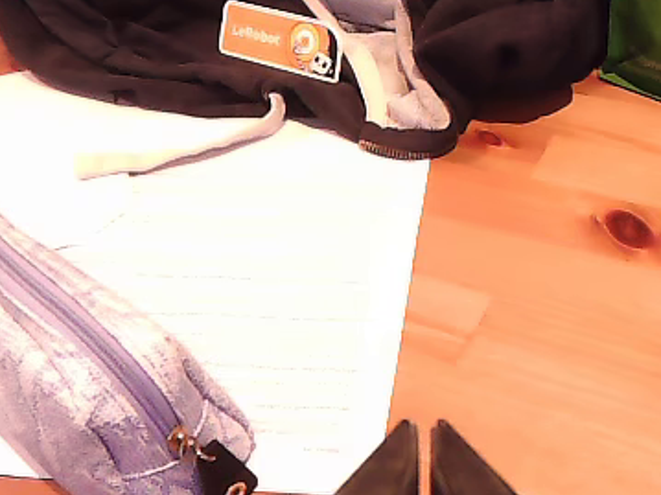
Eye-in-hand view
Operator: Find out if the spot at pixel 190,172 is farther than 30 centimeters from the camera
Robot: Yes.
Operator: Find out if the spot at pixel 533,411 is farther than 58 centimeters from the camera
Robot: No.
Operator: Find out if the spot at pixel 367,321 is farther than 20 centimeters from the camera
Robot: Yes.
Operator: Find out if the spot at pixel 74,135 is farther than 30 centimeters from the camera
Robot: Yes.
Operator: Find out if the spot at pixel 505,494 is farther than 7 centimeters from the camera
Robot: Yes.
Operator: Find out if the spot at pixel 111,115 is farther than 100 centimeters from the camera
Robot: No.
